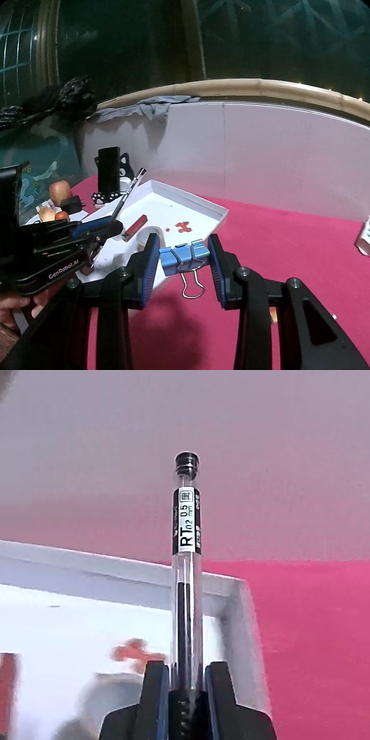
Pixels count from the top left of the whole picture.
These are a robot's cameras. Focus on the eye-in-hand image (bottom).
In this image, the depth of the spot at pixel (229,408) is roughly 37 centimeters.
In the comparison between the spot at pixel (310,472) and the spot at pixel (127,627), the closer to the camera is the spot at pixel (127,627).
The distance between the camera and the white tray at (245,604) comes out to 33 centimeters.
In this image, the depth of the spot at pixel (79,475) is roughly 37 centimeters.
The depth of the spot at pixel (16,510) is 37 centimeters.
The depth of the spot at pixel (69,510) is 39 centimeters.
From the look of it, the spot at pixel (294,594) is 42 centimeters from the camera.
